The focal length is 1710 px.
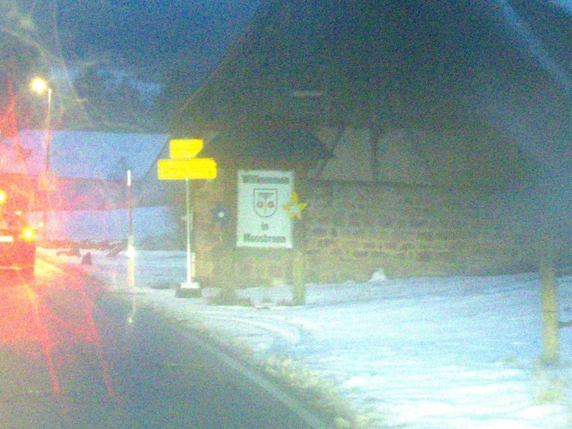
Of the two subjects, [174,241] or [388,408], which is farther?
[174,241]

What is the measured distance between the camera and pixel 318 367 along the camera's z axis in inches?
635

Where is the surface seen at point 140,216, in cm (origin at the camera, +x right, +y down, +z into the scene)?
(-264, 4, 3090)

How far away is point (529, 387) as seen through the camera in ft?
43.4

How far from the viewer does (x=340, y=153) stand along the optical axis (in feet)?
102

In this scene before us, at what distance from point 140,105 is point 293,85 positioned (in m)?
5.06

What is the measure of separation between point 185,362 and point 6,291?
407 inches

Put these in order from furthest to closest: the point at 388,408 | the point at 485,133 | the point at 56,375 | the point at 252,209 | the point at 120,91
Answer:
the point at 485,133, the point at 120,91, the point at 252,209, the point at 56,375, the point at 388,408

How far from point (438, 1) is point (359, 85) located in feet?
7.55

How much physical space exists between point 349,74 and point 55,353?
17396mm

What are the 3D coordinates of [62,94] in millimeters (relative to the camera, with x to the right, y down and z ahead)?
(-4008, -2143, 30618)

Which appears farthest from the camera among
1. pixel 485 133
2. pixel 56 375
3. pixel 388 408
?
pixel 485 133

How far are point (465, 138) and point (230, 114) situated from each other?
4928 mm

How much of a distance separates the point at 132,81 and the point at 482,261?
25.0 feet

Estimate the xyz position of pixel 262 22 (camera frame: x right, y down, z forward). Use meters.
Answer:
(-0.43, -3.44, 30.85)

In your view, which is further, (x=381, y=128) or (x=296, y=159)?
(x=381, y=128)

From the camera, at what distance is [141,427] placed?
11812 mm

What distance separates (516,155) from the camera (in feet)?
107

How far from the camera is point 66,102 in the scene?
101ft

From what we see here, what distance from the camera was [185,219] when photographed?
102 ft

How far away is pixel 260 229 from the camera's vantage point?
26999 millimetres

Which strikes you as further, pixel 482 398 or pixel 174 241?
pixel 174 241

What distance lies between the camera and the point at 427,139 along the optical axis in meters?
33.4
